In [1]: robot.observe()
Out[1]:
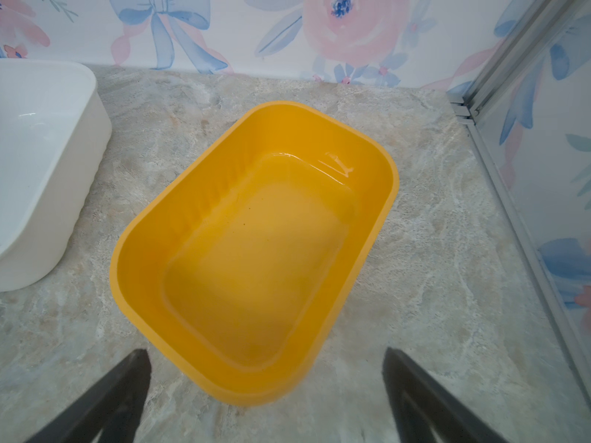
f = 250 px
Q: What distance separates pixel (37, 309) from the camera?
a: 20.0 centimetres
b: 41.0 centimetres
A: a: 20.0 centimetres
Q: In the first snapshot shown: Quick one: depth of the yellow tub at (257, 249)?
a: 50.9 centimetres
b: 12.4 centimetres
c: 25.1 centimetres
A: c: 25.1 centimetres
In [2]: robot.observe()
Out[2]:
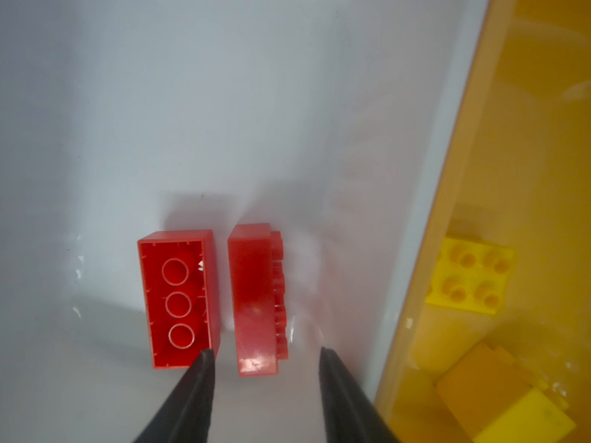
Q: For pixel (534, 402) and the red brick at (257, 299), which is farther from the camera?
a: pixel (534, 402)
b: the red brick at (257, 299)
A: a: pixel (534, 402)
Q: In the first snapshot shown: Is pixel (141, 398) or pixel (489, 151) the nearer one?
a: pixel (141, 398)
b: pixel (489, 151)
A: a: pixel (141, 398)
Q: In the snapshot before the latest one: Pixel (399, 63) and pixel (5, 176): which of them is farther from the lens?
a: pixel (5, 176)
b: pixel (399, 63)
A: b: pixel (399, 63)
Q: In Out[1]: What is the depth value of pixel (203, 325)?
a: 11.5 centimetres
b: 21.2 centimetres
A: b: 21.2 centimetres
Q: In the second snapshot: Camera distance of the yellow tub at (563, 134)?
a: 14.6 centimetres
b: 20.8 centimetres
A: a: 14.6 centimetres
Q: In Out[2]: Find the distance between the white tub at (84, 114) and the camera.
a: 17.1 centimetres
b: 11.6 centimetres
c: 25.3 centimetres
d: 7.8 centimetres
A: b: 11.6 centimetres
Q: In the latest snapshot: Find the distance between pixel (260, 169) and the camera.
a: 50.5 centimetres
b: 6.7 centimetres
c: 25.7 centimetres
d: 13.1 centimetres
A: d: 13.1 centimetres
